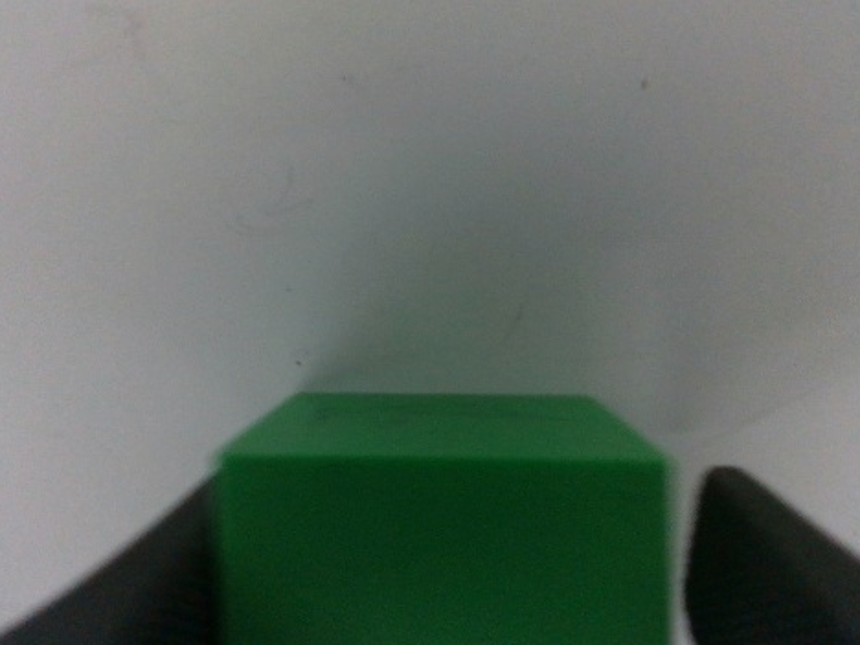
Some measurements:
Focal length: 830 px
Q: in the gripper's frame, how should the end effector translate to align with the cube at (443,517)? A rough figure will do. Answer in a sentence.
In the wrist camera view, aligning the jaws with the cube at (443,517) takes a move of 4 millimeters left and 23 millimeters up.
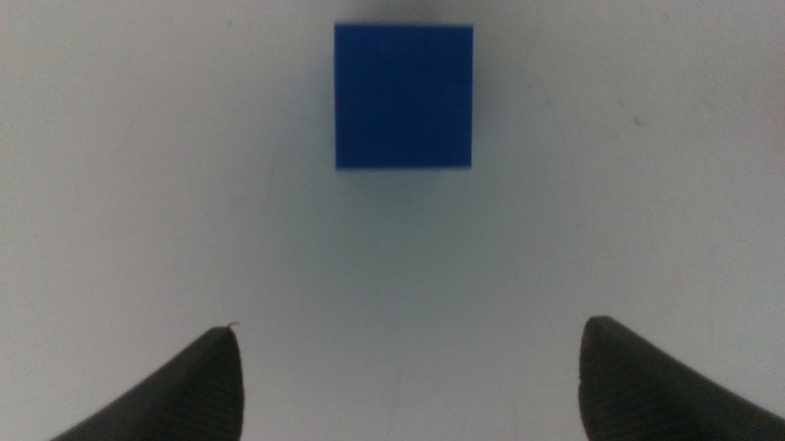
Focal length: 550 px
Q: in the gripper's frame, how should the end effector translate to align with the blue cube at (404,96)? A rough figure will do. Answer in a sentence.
In the wrist camera view, aligning the jaws with the blue cube at (404,96) takes a move of 0 millimeters left and 39 millimeters up.
